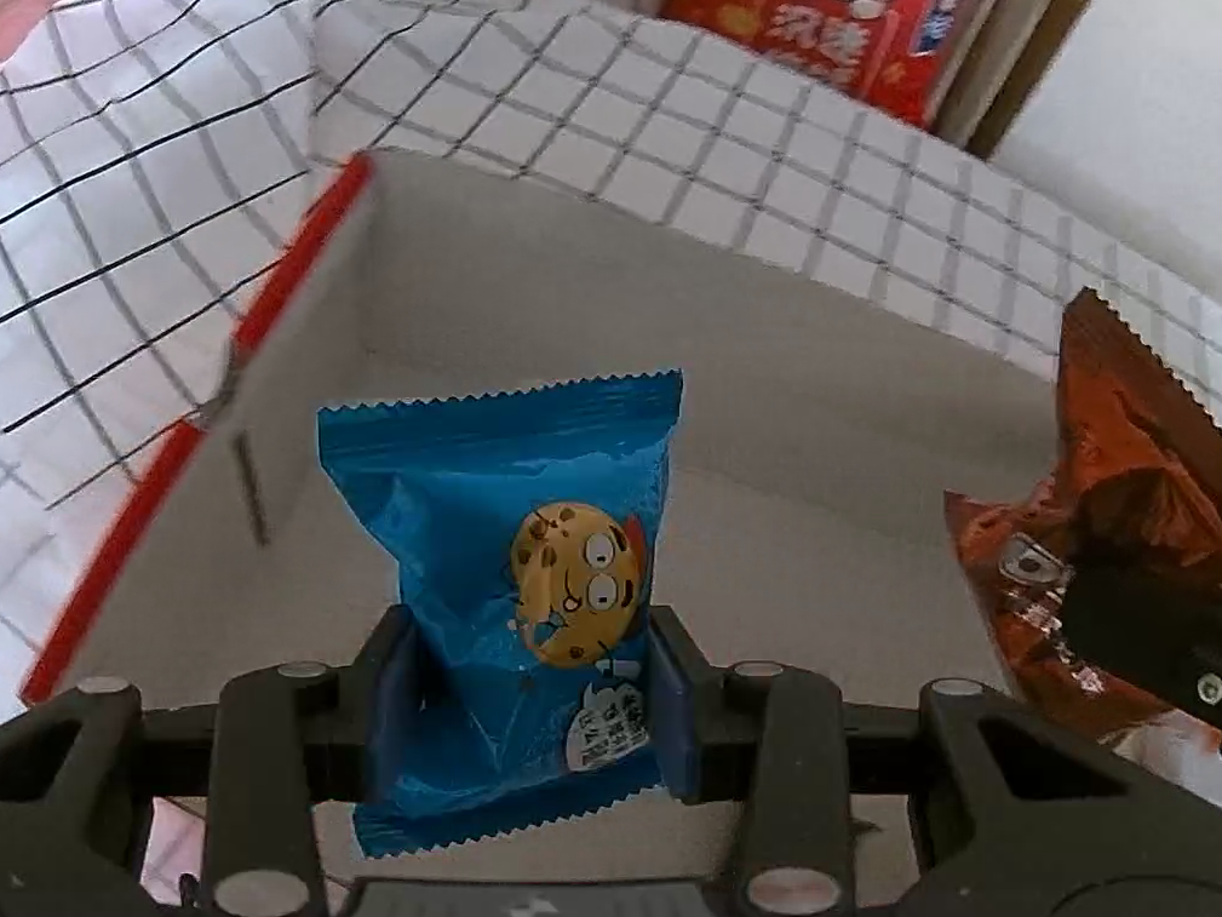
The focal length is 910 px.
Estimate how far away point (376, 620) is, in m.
0.31
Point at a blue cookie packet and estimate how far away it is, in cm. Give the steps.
Position in the image: (515, 513)
Endpoints: (498, 394), (539, 822)
Span in pixels = √((539 - 498)² + (822 - 394)²) = 430 px
Physical span ≈ 6.9 cm
Depth = focal length · physical span / span in pixels = 910 · 6.9 / 430 = 14.6 cm
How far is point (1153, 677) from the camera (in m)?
0.13
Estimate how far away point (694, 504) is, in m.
0.35
